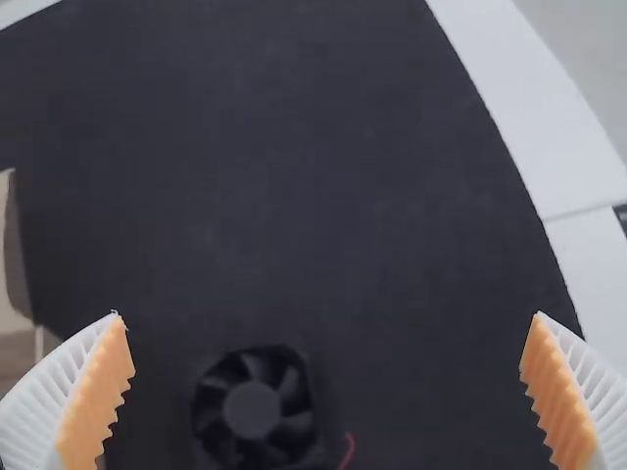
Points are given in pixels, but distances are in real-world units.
How far from the spot at (49, 305) is the spot at (594, 129)? Use a full sentence.
The real-world distance between the spot at (594, 129) and the spot at (49, 305) is approximately 59.8 cm.

Compute the depth of the spot at (335, 87) in camera coordinates. Use a full sentence.
The depth of the spot at (335, 87) is 56.2 cm.

Which of the spot at (338, 438) and the spot at (594, 129) is at the front, depth-wise? Use a full sentence.
From the camera's viewpoint, the closer of the spot at (338, 438) and the spot at (594, 129) is the spot at (338, 438).

What distance separates the spot at (415, 104) from the camera? Use a full sentence.
The spot at (415, 104) has a depth from the camera of 53.7 cm.

Assess if the spot at (49, 305) is at a larger distance from the camera than the spot at (43, 116).
no

Please estimate how far the spot at (415, 104) lies from the spot at (335, 87). Use a full sentence.
The vector from the spot at (415, 104) to the spot at (335, 87) has a length of 9.0 cm.

